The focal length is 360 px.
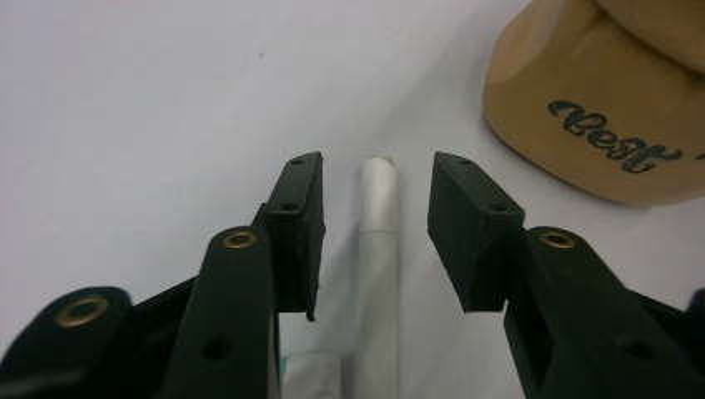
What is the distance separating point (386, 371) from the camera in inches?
4.18

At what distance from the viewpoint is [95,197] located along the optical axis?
0.13m

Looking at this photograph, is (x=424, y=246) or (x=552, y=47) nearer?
(x=552, y=47)

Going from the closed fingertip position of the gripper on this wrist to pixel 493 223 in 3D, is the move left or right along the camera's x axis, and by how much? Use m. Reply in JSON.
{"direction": "right", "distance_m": 0.019}

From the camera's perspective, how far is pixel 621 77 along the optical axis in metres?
0.09

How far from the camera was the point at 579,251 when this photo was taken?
69 millimetres

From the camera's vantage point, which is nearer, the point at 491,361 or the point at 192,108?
the point at 491,361

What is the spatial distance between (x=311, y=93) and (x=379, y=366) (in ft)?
0.34

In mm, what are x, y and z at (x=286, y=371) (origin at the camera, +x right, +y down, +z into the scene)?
(-20, 52, 110)

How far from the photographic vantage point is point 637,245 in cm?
12.2

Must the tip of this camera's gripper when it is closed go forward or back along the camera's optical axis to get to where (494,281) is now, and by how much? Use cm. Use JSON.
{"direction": "back", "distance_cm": 3.3}

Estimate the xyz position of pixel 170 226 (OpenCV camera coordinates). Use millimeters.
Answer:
(-65, 10, 129)

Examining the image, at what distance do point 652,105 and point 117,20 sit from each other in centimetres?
20.6

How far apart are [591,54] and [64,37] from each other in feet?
0.68

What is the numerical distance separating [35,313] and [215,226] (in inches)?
2.47

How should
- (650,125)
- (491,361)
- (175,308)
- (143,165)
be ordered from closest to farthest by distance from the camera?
(175,308) → (650,125) → (491,361) → (143,165)

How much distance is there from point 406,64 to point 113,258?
13.5cm

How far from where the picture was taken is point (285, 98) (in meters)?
0.15

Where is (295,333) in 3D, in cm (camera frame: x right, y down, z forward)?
(-1.8, 4.3, 11.5)

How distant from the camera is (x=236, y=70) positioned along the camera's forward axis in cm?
15.4

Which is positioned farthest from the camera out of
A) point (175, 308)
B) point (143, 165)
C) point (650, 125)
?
point (143, 165)

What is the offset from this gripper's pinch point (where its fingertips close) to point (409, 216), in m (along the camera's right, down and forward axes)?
(0.010, 0.004, 0.016)

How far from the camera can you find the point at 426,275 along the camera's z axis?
12.0 centimetres

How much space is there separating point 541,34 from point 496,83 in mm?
22

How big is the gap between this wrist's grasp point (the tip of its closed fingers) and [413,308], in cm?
3.5

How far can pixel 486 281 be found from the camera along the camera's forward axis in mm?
79
